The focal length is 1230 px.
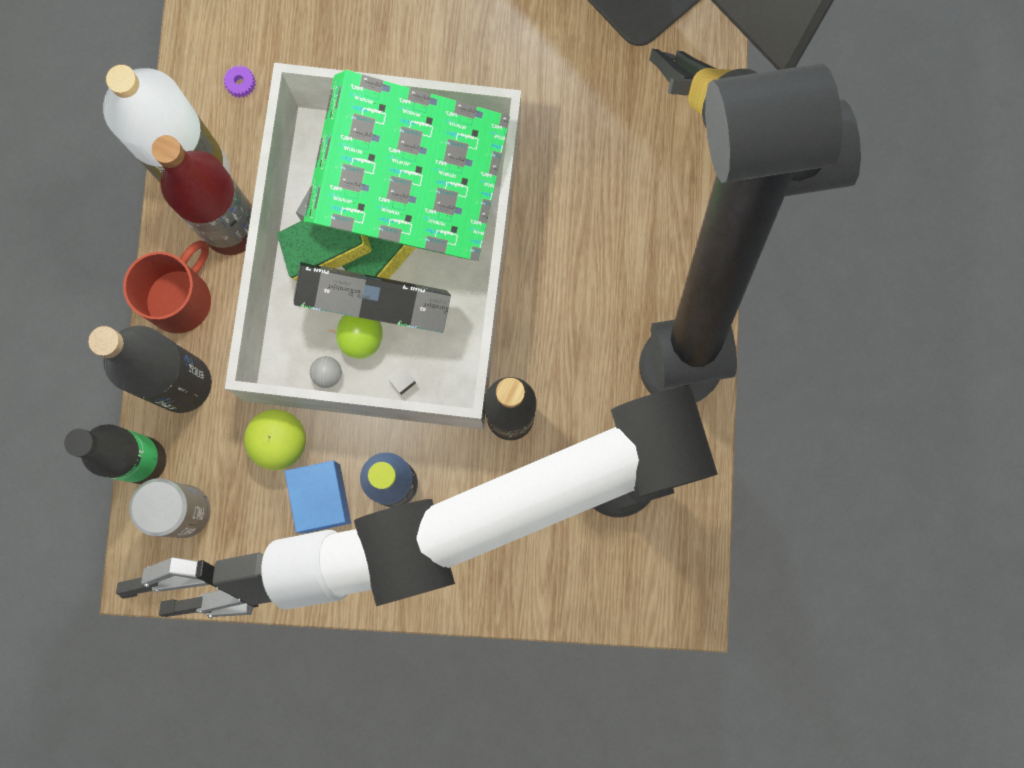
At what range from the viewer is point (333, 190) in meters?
1.38

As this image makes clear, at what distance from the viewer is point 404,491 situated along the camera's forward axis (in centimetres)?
142.6

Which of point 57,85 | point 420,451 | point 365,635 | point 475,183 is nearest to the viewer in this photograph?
point 475,183

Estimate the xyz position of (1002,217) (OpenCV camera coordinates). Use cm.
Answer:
(94.2, -32.0, 236.8)

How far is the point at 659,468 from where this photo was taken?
1.01 m

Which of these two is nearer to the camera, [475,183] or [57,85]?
[475,183]

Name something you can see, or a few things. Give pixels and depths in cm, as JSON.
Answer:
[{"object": "sponge", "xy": [319, 246], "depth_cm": 147.0}, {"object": "can", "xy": [169, 509], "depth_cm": 141.0}]

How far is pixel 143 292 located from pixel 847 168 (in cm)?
89.3

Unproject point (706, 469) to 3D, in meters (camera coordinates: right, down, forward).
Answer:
(0.161, 0.071, 1.018)

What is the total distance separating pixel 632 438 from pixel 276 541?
346mm

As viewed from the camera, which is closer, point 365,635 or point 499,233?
point 499,233

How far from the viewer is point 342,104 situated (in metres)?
1.37

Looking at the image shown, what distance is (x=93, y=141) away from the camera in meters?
2.39

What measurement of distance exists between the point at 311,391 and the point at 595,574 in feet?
1.36

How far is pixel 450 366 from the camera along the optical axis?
1555 mm

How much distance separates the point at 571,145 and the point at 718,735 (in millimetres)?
1174

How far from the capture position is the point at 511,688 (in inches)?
88.26

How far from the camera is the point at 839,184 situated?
109.1 centimetres
